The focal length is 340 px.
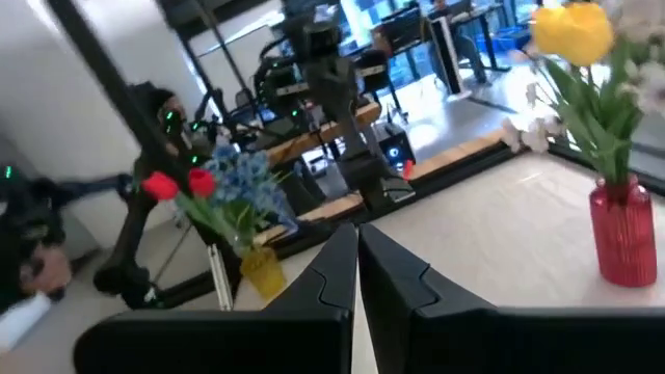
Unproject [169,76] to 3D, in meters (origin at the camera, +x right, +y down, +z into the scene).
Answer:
(-1.939, -1.290, 4.044)

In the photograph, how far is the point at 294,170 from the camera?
202.9 cm

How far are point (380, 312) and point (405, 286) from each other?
1.8cm

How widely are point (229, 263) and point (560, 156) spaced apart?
74.1cm

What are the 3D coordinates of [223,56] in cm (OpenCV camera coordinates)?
(-156.3, -185.6, 492.2)

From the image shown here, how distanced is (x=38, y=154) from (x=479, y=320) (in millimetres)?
4810

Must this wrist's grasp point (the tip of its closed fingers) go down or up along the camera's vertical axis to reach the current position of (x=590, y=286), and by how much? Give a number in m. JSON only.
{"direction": "down", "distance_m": 0.108}

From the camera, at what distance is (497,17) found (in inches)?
172.97

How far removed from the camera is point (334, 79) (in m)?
0.47

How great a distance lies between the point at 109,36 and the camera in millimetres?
3788

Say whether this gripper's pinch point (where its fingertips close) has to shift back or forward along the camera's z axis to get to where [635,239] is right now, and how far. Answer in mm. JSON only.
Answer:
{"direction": "forward", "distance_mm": 247}

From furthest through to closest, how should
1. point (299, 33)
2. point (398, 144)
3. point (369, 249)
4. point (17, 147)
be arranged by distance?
point (17, 147) → point (398, 144) → point (299, 33) → point (369, 249)

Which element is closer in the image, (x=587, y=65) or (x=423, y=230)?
(x=587, y=65)

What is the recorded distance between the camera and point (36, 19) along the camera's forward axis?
10.771 feet

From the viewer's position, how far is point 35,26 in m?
3.30

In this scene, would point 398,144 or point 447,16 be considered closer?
point 398,144

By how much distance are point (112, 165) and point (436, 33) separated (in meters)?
4.07

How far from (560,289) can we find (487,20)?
15.937 feet

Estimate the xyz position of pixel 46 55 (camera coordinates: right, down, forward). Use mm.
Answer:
(-2893, -1298, 3391)

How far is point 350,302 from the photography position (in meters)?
0.06

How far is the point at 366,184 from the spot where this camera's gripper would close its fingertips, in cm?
63.7

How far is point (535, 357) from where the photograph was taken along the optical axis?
3.5 centimetres

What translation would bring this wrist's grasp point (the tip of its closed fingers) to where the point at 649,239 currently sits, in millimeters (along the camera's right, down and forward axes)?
(331, 42, 247)

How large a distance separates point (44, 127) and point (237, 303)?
413.6cm

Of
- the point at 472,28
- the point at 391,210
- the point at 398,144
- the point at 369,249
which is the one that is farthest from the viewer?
the point at 472,28

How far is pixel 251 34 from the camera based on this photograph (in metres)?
4.96
